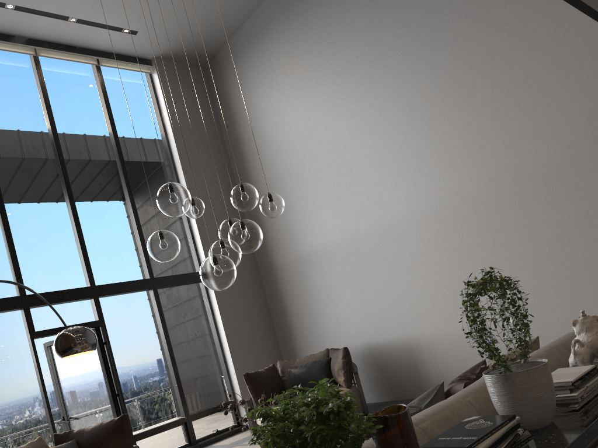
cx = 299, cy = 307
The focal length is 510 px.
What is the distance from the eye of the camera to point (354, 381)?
6.74 metres

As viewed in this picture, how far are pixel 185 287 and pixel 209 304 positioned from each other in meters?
0.45

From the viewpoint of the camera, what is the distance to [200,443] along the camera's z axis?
7239 mm

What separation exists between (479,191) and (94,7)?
540cm

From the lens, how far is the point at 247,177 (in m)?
8.29

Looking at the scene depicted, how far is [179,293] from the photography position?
773cm

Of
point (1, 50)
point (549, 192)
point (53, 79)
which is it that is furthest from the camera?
point (53, 79)

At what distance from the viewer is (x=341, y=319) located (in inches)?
286

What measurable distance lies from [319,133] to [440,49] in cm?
196

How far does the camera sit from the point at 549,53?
478cm

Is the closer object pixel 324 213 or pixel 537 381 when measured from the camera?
pixel 537 381

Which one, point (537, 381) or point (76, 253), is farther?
point (76, 253)

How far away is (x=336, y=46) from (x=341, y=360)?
4010 millimetres

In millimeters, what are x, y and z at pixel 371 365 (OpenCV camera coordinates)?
(996, 800, 7005)

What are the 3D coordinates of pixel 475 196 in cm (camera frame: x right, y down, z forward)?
(191, -120, 553)

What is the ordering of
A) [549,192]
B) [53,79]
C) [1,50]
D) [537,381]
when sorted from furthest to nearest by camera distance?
[53,79]
[1,50]
[549,192]
[537,381]

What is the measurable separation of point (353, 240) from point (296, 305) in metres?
1.57

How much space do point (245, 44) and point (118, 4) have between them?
6.27 feet

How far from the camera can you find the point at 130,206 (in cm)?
742

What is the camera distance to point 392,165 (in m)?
6.24

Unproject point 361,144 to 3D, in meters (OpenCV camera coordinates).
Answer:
(0.79, -2.08, 6.53)

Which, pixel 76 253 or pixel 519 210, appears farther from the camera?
pixel 76 253

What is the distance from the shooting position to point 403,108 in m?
6.00
